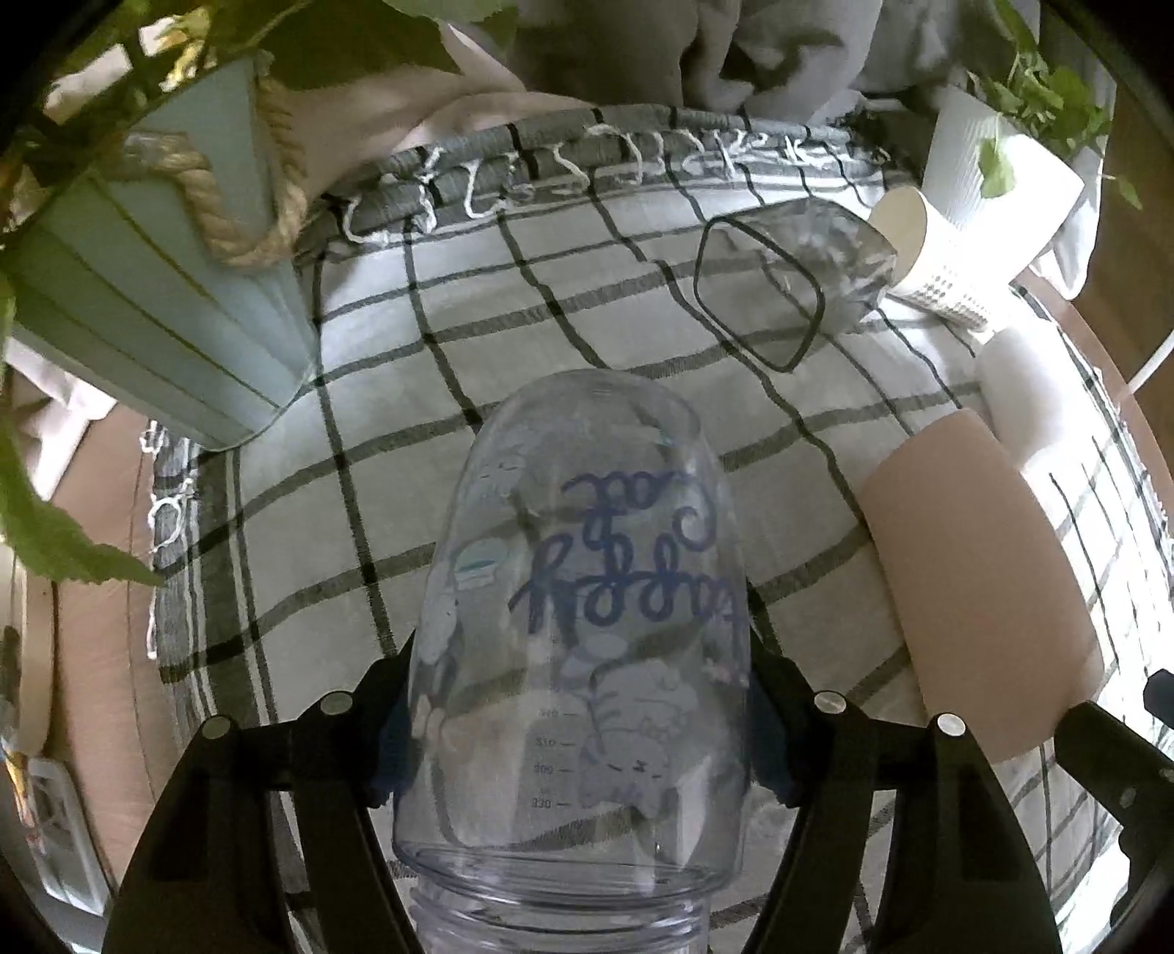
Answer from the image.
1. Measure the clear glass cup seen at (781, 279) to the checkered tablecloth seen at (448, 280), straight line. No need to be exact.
Estimated: 17 centimetres.
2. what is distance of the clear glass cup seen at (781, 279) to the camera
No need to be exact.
16 centimetres.
